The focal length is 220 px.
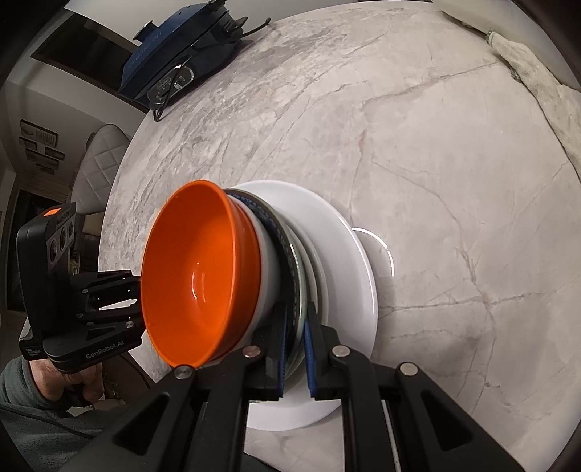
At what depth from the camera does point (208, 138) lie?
28.2 cm

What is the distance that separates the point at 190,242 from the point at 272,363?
0.394ft

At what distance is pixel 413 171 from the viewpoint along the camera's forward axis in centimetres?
15.0

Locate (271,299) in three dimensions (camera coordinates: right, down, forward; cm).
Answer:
(-1.1, 2.5, 11.7)

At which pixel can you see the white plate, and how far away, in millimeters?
(348,254), 143 millimeters

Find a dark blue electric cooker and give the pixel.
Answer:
(174, 54)

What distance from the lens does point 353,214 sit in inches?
6.63

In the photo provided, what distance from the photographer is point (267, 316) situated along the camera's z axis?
115 mm

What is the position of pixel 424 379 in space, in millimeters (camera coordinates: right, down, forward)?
(48, 45, 60)

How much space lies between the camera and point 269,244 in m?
0.12

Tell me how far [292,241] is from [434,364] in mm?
133

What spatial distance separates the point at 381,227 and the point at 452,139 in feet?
0.35

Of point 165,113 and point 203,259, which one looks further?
point 165,113

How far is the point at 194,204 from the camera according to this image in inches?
5.63

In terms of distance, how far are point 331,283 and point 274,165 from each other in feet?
0.44

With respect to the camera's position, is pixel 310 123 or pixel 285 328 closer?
pixel 285 328

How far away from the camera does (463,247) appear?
4.93 inches

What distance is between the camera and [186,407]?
54 millimetres

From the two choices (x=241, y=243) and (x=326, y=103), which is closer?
(x=241, y=243)
